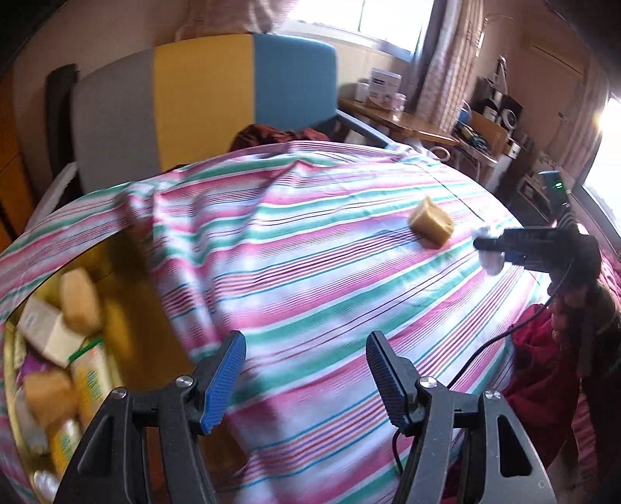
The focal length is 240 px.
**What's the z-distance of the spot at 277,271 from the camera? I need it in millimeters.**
roughly 276 mm

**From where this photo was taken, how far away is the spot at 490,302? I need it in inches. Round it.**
roughly 11 in

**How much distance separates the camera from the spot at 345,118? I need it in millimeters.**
roughly 856 mm

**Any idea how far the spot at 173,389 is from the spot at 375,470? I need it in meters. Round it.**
roughly 0.19 m

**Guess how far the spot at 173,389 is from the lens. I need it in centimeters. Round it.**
roughly 7 cm

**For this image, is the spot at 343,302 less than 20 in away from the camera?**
yes

